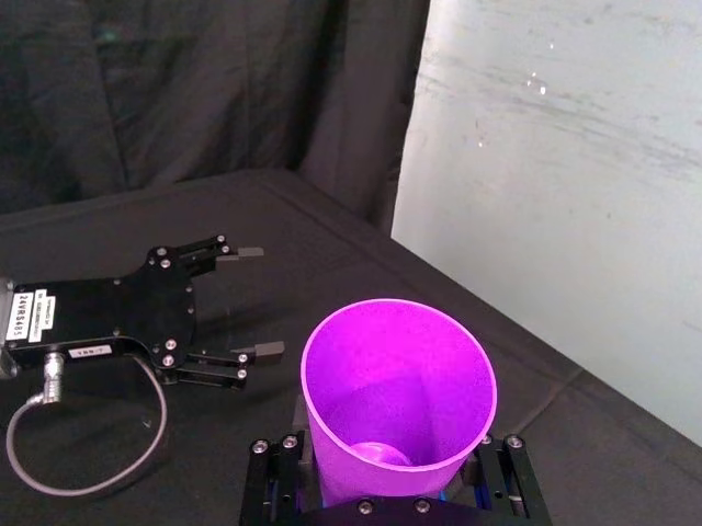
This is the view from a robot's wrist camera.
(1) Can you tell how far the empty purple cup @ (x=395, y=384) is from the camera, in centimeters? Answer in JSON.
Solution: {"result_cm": 17.2}
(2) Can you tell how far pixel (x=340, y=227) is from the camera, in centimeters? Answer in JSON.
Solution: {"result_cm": 61.8}
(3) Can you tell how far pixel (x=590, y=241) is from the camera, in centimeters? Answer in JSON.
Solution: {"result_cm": 65.2}
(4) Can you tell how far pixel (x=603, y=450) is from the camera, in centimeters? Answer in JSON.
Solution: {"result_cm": 35.1}
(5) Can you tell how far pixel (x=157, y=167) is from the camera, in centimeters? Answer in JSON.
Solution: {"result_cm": 66.3}
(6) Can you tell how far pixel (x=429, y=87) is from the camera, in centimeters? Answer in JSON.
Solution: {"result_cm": 81.6}
